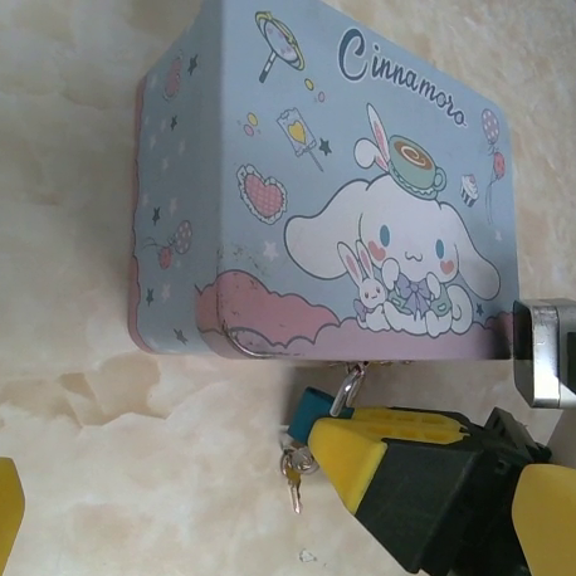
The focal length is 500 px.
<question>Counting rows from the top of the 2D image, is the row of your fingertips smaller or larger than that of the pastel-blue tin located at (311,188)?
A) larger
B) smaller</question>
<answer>A)</answer>
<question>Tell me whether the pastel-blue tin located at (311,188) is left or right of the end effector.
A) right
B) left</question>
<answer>A)</answer>
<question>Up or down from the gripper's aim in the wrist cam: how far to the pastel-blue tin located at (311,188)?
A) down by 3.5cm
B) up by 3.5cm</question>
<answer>B)</answer>
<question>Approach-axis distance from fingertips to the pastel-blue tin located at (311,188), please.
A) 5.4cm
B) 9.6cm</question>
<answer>B)</answer>
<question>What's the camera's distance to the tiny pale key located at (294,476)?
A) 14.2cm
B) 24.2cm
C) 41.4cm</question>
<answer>B)</answer>
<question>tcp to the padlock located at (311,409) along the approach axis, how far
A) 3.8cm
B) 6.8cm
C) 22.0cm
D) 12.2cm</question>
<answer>D)</answer>
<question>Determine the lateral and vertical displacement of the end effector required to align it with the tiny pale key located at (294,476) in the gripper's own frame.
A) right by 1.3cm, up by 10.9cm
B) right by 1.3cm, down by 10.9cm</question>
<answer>B)</answer>
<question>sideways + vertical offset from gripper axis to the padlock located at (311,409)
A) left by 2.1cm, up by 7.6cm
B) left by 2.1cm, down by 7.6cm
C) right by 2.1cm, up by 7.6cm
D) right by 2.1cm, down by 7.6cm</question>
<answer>D)</answer>
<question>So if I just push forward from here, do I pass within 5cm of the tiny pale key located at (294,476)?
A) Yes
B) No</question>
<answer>B)</answer>
